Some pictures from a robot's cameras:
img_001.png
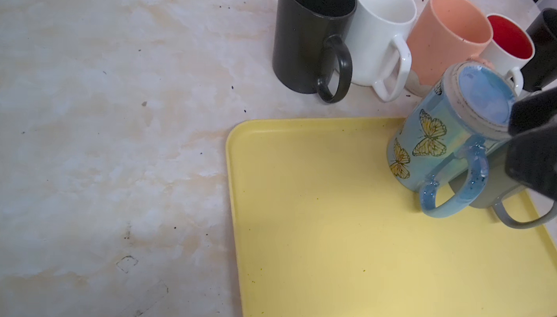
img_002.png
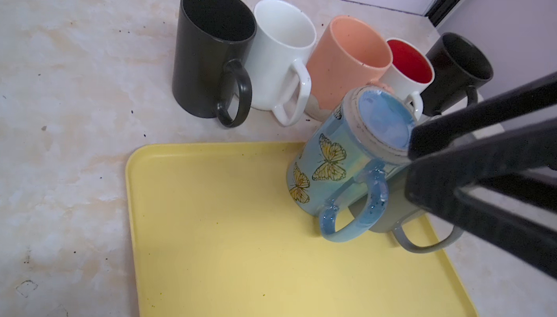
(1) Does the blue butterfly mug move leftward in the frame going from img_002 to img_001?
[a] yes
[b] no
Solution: [b] no
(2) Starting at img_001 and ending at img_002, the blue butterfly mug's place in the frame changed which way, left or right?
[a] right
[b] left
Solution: [b] left
